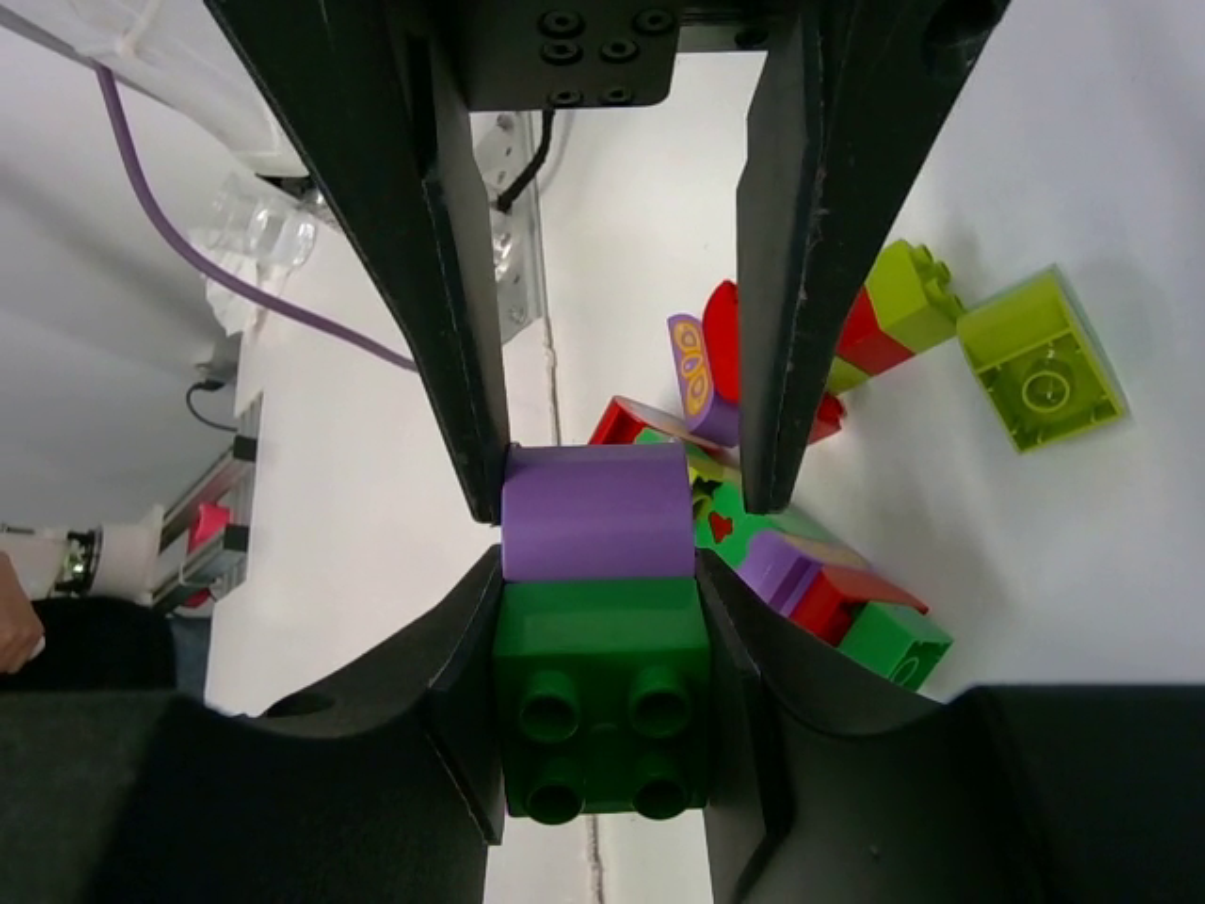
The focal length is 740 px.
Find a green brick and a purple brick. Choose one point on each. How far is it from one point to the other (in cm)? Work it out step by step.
Green brick: at (599, 660), depth: about 10.4 cm
Purple brick: at (592, 513), depth: about 12.3 cm
Gap across the image: about 1.9 cm
Depth gap = 12.3 - 10.4 = 1.9 cm
Total distance = sqrt(gap across the image^2 + depth gap^2) = sqrt(1.9^2 + 1.9^2) = 2.7 cm
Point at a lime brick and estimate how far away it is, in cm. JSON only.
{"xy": [917, 311], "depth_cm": 26.8}
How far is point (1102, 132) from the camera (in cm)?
26.1
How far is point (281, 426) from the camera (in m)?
0.810
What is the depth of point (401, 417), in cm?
59.9
